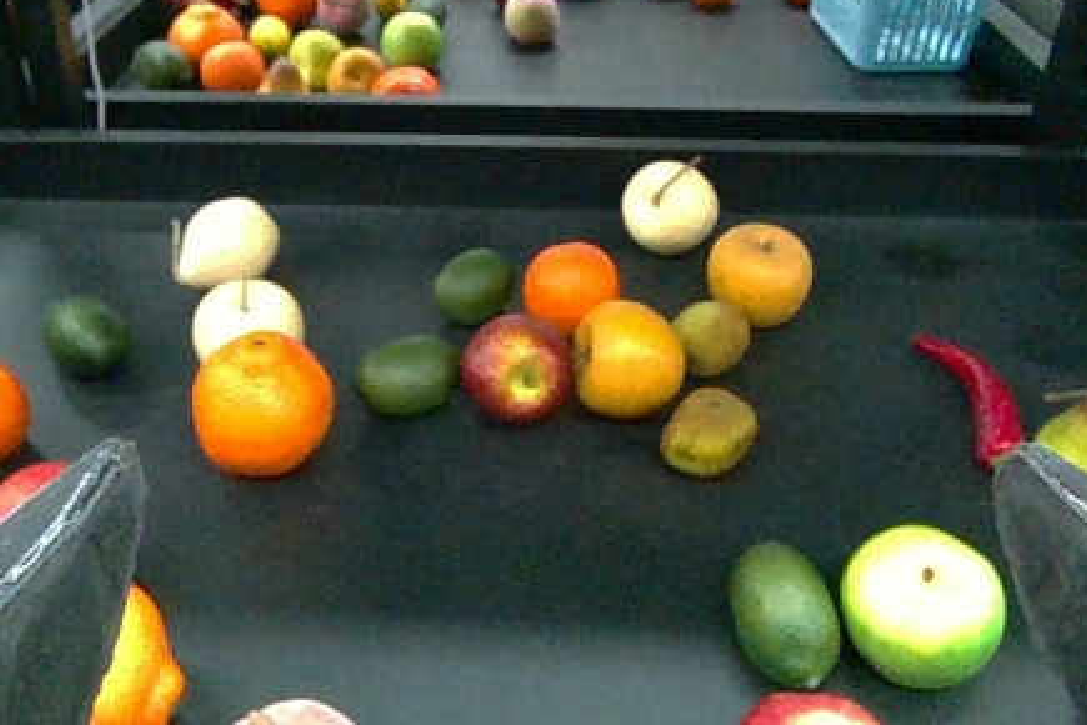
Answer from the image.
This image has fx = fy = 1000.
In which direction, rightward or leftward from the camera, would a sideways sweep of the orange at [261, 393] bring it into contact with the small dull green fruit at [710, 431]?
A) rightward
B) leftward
A) rightward
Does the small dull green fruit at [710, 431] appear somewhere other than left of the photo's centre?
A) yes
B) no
A) yes
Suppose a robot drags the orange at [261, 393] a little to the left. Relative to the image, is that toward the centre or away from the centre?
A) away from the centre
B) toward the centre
A) away from the centre
